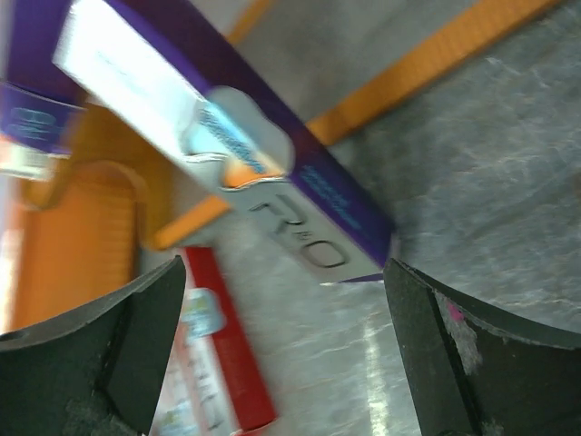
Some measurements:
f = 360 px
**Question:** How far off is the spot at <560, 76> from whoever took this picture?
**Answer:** Looks like 16.2 cm.

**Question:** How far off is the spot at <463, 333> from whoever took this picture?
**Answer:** Looks like 8.4 cm.

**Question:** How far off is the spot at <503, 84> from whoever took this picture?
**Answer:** Looks like 18.1 cm.

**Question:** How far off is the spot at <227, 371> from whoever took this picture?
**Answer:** Looks like 29.2 cm.

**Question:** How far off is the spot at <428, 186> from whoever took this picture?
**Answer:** Looks like 20.7 cm.

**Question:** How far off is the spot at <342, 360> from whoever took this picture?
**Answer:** Looks like 24.2 cm.

